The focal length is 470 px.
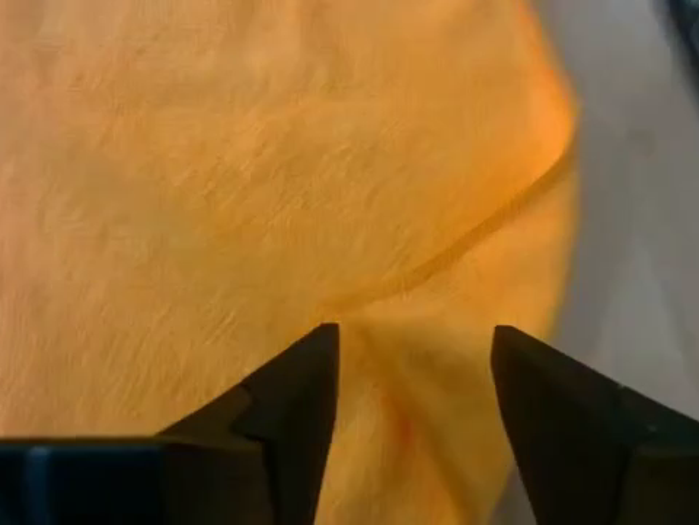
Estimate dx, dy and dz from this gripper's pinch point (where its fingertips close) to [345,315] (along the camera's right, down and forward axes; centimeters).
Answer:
(-1.9, -0.5, 2.8)

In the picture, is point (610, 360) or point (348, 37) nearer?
point (610, 360)

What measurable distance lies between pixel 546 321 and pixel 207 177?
11.4 centimetres

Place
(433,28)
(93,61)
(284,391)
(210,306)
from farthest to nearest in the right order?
(433,28), (93,61), (210,306), (284,391)

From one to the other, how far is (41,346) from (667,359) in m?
0.186

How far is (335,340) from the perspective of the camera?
0.098 m

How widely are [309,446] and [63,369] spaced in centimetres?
8.4

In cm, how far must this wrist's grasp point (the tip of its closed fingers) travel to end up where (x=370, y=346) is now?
2.7

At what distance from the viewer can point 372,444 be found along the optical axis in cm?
12.5

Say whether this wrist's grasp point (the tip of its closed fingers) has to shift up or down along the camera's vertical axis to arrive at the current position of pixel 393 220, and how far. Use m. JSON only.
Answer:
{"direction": "up", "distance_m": 0.033}

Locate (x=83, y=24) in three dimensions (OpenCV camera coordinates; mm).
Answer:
(-88, -79, 162)

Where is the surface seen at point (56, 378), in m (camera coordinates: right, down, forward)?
(-0.075, 0.030, 0.125)

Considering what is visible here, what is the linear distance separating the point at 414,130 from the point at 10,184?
12.4 centimetres

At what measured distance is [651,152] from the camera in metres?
0.175

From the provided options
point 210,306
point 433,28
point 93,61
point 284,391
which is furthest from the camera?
point 433,28

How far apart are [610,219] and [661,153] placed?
4.1 cm

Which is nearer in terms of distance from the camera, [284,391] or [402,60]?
[284,391]

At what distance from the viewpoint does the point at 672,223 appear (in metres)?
0.165

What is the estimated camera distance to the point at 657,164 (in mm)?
173

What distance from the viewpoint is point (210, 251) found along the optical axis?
140mm

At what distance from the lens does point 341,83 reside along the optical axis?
16.7 centimetres

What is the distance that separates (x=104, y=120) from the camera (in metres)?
0.150

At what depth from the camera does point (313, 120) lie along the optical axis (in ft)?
0.527

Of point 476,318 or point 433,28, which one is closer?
point 476,318

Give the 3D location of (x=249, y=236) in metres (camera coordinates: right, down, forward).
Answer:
(-0.029, -0.008, 0.143)

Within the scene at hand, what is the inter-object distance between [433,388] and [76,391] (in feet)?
0.307

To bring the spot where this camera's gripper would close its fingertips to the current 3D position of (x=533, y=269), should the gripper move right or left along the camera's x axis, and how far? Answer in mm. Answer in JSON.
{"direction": "right", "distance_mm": 41}
